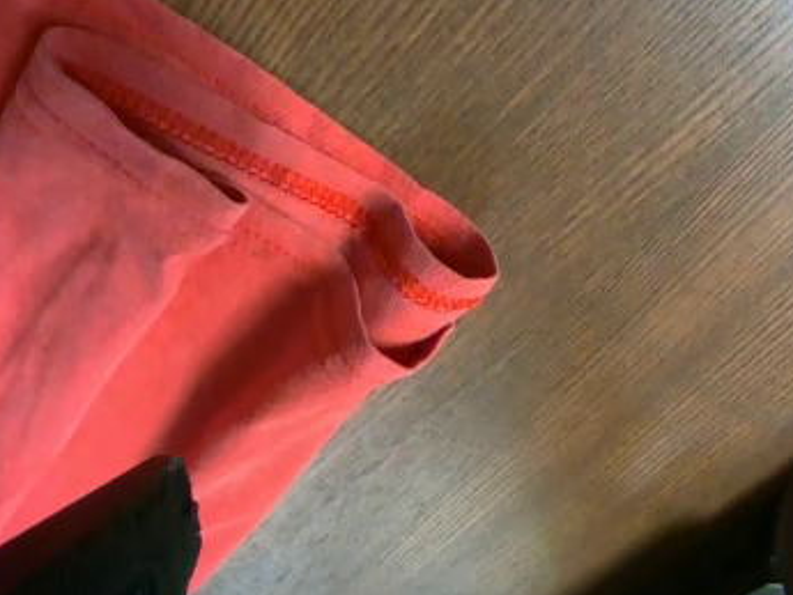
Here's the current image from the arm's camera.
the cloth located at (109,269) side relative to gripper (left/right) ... Left
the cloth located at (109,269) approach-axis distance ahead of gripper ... 9.2 centimeters
